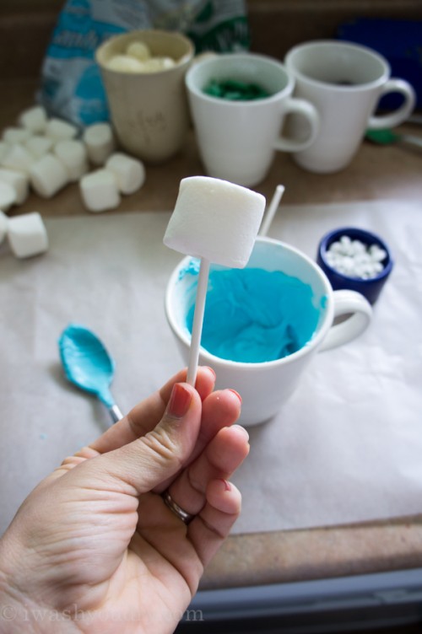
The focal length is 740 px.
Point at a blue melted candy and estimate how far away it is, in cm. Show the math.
Position in the image: (256, 315)
Edges: (187, 315), (319, 314)
Size in pixels = √((319 − 187)² + (315 − 314)²) = 132 px
Real size ≈ 7.3 cm
Depth = focal length × real size ÷ size in pixels = 740 × 7.3 ÷ 132 = 40.9 cm
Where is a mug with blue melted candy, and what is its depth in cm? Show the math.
Position in the image: (264, 323)
Edges: (170, 326), (370, 314)
Size in pixels = √((370 − 170)² + (326 − 314)²) = 200 px
Real size ≈ 10.7 cm
Depth = focal length × real size ÷ size in pixels = 740 × 10.7 ÷ 200 = 39.6 cm
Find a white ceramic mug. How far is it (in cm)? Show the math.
Position in the image: (289, 368)
Edges: (181, 351), (370, 305)
Size in pixels = √((370 − 181)² + (351 − 305)²) = 195 px
Real size ≈ 9.9 cm
Depth = focal length × real size ÷ size in pixels = 740 × 9.9 ÷ 195 = 37.6 cm
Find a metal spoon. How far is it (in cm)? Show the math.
Position in the image: (89, 365)
Edges: (67, 326), (119, 420)
Size in pixels = √((119 − 67)² + (420 − 326)²) = 107 px
Real size ≈ 6.3 cm
Depth = focal length × real size ÷ size in pixels = 740 × 6.3 ÷ 107 = 43.6 cm
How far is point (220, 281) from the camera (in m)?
0.413
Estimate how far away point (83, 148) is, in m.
0.553
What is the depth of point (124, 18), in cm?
56.2
